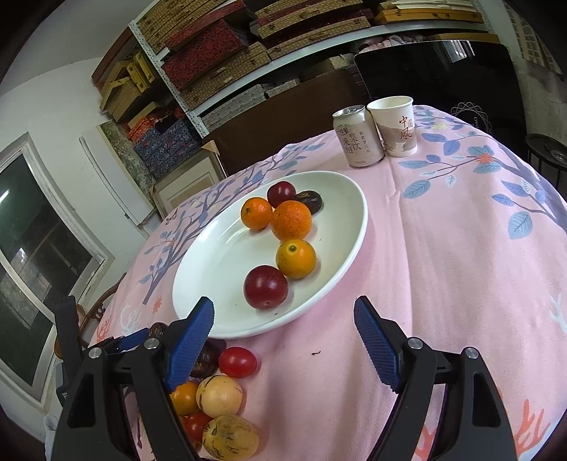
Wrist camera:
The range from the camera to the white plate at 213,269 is 29.2 centimetres.
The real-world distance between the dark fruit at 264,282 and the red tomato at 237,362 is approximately 7.1 centimetres.
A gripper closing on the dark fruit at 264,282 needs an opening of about 3.8 centimetres.
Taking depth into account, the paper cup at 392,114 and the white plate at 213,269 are 33.0 centimetres apart.
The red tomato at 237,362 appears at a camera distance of 15.2 centimetres.
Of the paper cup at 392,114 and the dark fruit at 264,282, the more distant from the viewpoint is the paper cup.
